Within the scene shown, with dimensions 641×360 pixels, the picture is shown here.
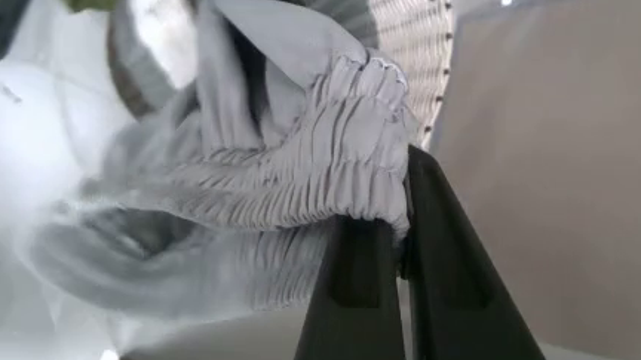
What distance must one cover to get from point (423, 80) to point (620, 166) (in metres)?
0.505

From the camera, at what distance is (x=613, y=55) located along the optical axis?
948mm

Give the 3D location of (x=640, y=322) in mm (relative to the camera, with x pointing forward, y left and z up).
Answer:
(771, -538, -240)

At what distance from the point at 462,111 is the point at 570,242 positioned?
42.9 centimetres

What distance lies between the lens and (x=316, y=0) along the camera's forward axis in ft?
2.583

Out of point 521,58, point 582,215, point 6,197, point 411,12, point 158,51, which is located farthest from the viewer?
point 521,58

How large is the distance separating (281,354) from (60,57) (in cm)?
68.7

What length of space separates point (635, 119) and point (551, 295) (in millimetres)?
376

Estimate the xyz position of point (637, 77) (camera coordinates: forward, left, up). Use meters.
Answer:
(0.899, -0.626, 0.203)

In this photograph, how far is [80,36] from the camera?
80.7cm

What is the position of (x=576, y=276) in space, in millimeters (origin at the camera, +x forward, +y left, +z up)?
(868, -479, -180)

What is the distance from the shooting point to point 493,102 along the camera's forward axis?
1122 mm

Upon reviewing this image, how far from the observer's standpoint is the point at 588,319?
830 mm

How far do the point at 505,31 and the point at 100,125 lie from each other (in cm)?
94.3

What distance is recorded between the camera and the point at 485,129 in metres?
1.113

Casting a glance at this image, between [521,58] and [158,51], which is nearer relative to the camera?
[158,51]

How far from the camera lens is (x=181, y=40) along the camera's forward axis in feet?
1.580

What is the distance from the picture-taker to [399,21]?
66.8cm

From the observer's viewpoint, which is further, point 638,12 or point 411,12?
point 638,12

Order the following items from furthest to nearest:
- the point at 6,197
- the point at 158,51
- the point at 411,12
the point at 6,197, the point at 411,12, the point at 158,51

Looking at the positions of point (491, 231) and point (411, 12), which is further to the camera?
point (491, 231)

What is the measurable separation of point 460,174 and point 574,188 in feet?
0.875

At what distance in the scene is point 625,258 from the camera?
815 millimetres
